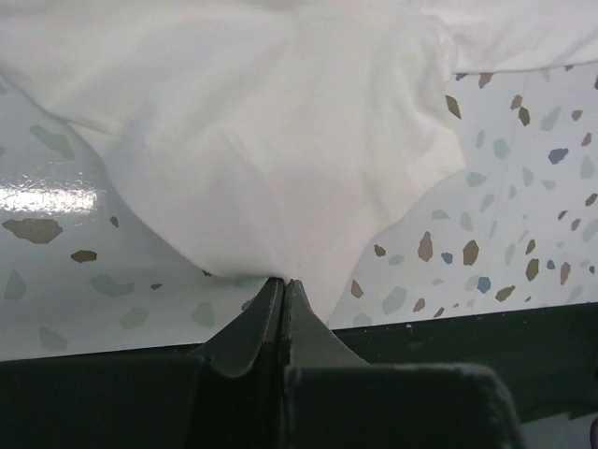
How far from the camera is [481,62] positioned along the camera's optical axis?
21.7 centimetres

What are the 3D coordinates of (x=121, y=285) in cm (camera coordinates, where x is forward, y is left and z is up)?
(17.7, 9.0, -2.8)

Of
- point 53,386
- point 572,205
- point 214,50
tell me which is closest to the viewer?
point 53,386

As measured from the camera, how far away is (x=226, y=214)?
0.602ft

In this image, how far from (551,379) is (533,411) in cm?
3.4

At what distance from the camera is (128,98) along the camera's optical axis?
15.5 centimetres

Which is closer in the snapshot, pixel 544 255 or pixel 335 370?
pixel 335 370

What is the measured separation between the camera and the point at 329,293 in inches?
8.68

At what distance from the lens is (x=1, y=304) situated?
0.161 meters

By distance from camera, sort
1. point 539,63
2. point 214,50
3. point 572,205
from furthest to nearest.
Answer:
1. point 572,205
2. point 539,63
3. point 214,50

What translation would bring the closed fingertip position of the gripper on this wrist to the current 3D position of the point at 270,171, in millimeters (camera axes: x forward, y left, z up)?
(38, 9, 53)

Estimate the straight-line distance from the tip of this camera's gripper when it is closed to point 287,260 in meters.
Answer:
0.056

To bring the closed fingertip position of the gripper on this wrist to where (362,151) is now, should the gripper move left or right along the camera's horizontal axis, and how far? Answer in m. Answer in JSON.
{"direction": "right", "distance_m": 0.040}

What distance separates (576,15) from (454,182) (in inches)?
5.26

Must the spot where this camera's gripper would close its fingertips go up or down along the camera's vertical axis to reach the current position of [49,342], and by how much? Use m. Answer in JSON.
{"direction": "down", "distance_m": 0.031}

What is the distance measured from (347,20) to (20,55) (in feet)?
0.468

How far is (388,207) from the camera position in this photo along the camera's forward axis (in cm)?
21.8

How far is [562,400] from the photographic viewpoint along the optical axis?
13.53 inches

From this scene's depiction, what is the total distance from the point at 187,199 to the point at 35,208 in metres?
0.063

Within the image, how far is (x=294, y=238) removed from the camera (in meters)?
0.202

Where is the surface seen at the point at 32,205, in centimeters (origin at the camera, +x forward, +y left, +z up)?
(15.5, 11.7, 1.0)

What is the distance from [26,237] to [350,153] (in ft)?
0.521

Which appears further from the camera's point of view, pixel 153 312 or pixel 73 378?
pixel 153 312

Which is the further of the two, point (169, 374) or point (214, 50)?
point (214, 50)

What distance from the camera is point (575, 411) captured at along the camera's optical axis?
0.356 metres

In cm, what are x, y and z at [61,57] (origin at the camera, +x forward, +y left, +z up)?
(14.4, 9.7, 6.8)

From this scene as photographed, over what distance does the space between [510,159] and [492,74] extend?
5.9 cm
